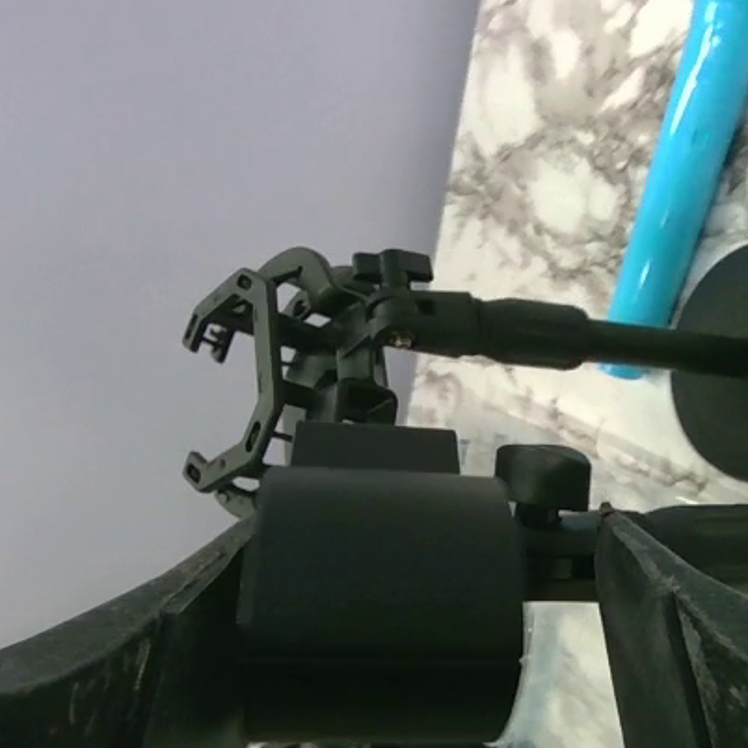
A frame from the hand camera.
The breadth of the black cylindrical holder at pixel [382, 596] is about 1.5 inches.
